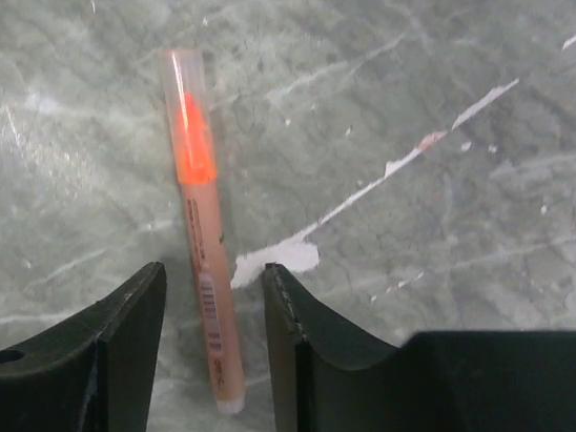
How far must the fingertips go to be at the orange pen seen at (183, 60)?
The fingertips are 67 millimetres from the orange pen.
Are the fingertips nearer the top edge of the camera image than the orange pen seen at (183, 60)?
No.
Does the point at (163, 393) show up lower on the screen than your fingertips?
Yes.
